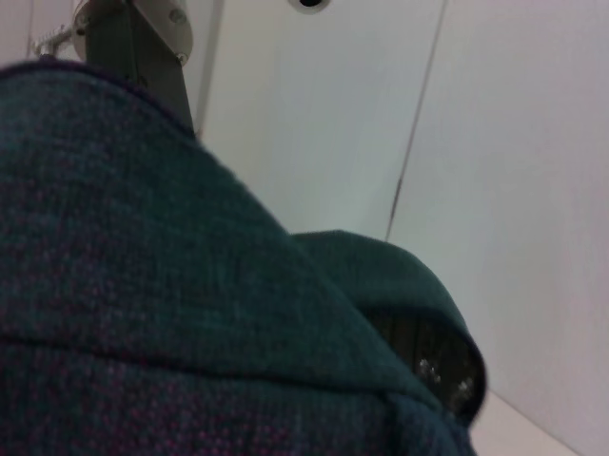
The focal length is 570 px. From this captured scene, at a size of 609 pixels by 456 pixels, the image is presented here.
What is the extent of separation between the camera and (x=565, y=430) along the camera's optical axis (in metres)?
0.433

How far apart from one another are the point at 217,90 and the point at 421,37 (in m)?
0.531

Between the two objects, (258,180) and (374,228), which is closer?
(374,228)

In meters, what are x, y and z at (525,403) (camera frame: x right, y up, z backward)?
(0.170, -0.137, -0.459)

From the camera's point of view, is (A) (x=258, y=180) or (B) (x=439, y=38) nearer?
(B) (x=439, y=38)

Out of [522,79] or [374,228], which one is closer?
[522,79]

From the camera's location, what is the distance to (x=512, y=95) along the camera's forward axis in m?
0.462

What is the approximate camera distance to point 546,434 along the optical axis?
0.451m

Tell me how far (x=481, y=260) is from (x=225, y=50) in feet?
2.171

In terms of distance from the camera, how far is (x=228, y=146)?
3.119ft

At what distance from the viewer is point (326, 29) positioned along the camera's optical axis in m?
0.701

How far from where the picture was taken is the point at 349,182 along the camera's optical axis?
0.646m

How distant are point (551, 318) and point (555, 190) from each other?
0.096 m

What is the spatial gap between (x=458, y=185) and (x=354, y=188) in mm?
152

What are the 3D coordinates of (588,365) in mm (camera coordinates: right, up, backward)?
(197, -96, -412)

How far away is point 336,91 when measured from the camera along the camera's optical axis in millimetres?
676

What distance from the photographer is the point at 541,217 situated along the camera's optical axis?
440 millimetres

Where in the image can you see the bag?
(143,286)
